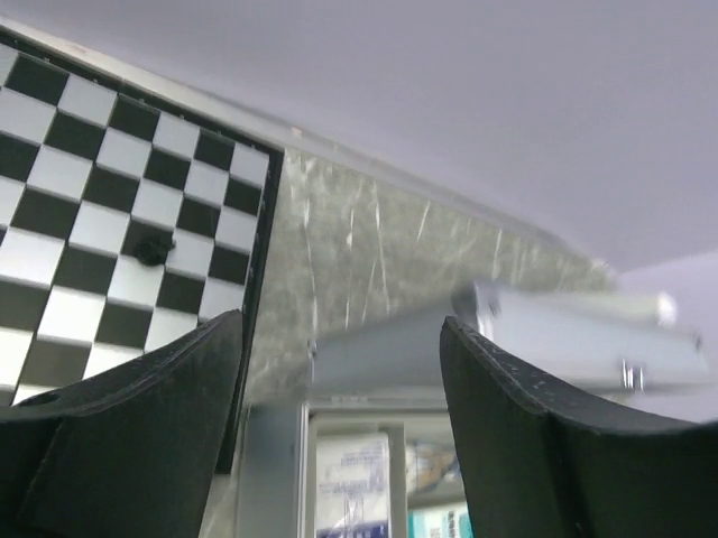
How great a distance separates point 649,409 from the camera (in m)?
0.771

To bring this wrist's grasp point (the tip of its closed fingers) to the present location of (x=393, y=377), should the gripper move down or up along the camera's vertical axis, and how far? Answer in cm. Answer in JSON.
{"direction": "down", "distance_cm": 4.3}

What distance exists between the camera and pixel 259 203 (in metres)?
0.431

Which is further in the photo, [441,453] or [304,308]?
[304,308]

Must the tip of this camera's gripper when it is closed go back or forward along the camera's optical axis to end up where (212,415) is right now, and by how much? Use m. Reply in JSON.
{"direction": "back", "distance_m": 0.030}

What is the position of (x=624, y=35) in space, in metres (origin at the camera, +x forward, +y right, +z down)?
(0.354, 0.218, -0.193)

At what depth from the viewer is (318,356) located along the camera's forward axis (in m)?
0.306

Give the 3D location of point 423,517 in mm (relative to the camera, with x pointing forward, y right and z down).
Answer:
(371, 56, 209)

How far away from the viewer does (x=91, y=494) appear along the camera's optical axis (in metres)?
0.067

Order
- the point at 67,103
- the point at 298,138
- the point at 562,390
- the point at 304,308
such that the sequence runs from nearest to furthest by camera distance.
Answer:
1. the point at 562,390
2. the point at 67,103
3. the point at 304,308
4. the point at 298,138

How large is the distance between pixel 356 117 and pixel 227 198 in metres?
0.166

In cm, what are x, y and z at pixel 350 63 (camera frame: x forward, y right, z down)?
(39.7, -0.6, -19.0)

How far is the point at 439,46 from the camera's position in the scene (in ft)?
1.231

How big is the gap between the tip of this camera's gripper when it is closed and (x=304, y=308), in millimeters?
310

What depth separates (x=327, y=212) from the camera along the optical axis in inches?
19.69

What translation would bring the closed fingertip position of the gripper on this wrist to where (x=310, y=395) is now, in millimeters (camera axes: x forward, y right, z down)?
(162, -28, 70)

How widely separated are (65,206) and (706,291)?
0.922 meters

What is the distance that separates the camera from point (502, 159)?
53.7 cm

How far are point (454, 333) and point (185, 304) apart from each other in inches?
11.63

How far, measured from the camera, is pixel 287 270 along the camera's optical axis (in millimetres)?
454

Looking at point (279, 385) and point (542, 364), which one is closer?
point (542, 364)

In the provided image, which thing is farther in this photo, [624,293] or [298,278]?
[624,293]

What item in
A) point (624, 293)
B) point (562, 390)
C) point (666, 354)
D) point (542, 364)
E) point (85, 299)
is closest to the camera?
point (562, 390)

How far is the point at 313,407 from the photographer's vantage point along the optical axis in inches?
12.08

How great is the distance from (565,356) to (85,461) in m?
0.209

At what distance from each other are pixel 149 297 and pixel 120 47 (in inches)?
8.95

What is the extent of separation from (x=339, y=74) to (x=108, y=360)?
315 millimetres
